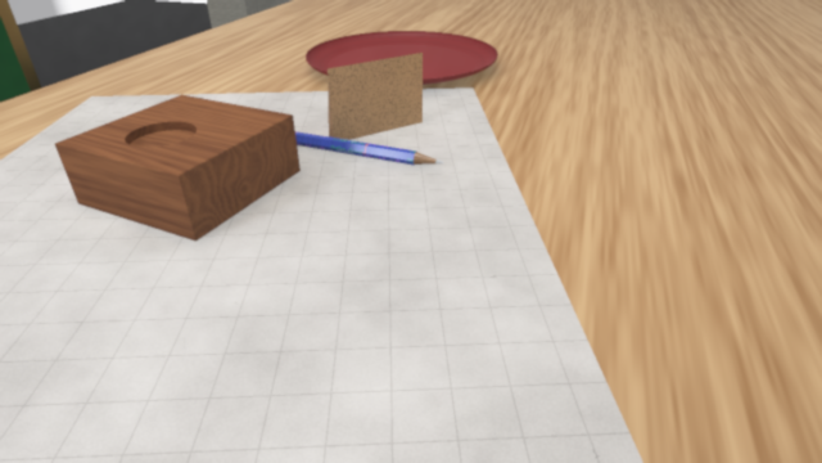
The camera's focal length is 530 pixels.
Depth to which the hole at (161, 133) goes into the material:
6 millimetres
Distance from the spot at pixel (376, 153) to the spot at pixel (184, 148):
126 millimetres
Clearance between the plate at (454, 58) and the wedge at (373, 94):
59 millimetres
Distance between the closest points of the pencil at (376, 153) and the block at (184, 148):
29 millimetres
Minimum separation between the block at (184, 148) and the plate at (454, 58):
156 millimetres
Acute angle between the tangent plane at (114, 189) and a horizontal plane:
90°
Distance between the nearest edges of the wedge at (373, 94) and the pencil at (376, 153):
7 millimetres
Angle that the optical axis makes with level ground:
33°
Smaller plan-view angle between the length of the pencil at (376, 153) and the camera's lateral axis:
22°
